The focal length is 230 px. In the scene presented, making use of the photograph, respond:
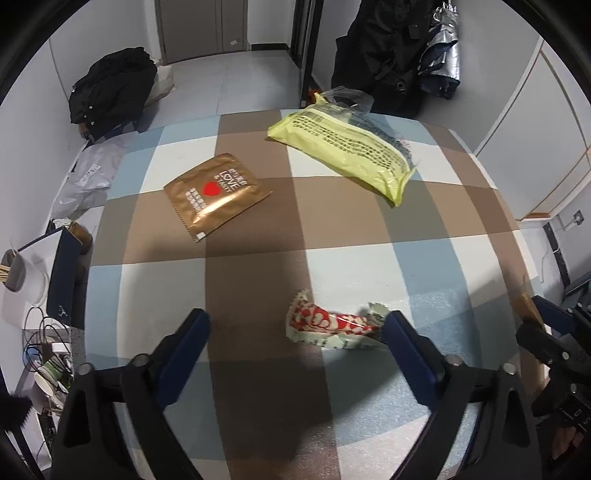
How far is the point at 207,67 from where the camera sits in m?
1.258

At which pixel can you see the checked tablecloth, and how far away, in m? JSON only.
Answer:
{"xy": [251, 281], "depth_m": 0.130}

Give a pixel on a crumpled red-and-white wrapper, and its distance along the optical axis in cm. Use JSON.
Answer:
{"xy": [332, 325], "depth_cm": 11.1}

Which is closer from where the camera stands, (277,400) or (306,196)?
(277,400)

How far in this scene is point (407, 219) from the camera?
16.2 cm

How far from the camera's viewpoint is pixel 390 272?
5.56 inches

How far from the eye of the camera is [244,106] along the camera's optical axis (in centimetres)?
93.9

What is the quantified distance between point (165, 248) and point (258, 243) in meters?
0.063

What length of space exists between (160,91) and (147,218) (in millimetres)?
1387

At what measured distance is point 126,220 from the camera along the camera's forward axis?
137 mm

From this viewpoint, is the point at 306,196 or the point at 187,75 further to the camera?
the point at 187,75

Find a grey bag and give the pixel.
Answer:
[89, 177]

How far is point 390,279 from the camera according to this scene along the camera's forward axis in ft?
0.455

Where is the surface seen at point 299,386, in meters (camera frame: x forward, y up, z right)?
(0.107, -0.072, 0.002)

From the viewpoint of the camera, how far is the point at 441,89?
0.268m

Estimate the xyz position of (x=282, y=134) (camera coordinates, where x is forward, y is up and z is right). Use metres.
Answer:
(0.175, 0.099, -0.011)

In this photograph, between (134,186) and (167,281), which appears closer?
(167,281)

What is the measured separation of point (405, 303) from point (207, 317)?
119mm

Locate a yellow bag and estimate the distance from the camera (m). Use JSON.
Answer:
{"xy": [344, 153], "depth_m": 0.166}

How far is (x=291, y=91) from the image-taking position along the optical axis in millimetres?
1053

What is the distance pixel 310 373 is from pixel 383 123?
259mm
